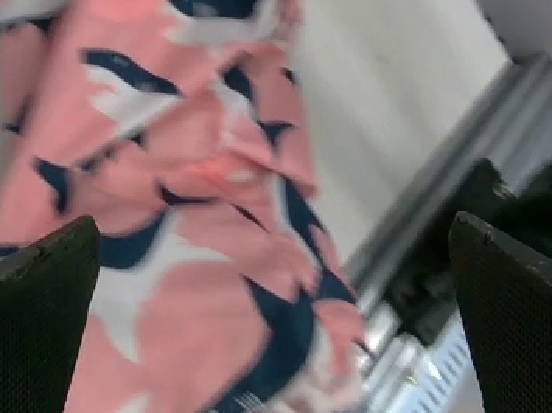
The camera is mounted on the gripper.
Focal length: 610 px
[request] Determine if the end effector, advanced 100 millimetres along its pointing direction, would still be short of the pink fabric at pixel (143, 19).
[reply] Yes.
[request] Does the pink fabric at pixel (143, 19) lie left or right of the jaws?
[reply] Left.
